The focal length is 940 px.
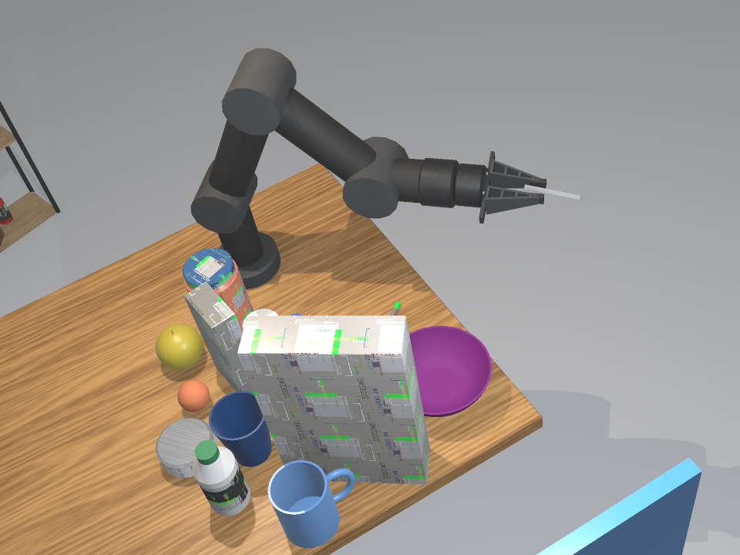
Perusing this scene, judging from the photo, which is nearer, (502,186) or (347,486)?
(347,486)

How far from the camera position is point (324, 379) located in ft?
3.669

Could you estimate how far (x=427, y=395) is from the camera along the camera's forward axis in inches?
54.18

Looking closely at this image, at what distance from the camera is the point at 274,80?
1267 millimetres

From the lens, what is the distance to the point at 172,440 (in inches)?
53.20

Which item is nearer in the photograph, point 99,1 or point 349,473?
point 349,473

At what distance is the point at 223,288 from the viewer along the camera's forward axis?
1.398 m

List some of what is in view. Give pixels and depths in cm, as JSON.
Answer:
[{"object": "box", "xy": [219, 333], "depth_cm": 130.8}, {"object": "bowl", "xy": [449, 369], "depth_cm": 140.1}]

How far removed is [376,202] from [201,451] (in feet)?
1.411

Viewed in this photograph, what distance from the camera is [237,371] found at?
1378 mm

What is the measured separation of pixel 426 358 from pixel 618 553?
466 mm

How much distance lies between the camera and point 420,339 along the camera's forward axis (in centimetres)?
140.8

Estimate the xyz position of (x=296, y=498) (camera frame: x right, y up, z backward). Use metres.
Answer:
(-0.101, -0.303, -1.286)

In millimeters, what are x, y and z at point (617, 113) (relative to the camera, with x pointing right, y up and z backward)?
(811, 536, -3064)

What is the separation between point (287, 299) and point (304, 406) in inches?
15.77

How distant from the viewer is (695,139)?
2.934 metres

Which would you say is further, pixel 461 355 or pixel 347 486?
pixel 461 355

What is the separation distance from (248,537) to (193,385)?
0.249 m
